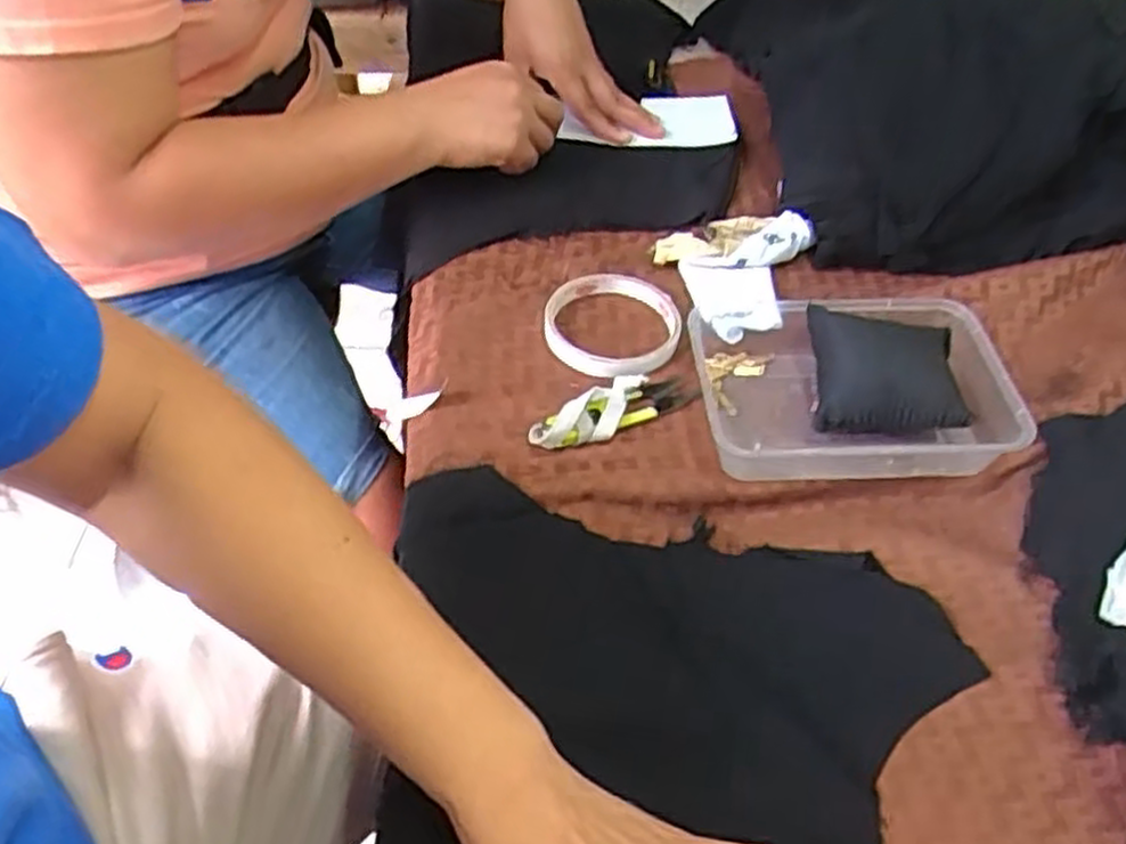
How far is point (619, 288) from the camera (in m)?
0.55
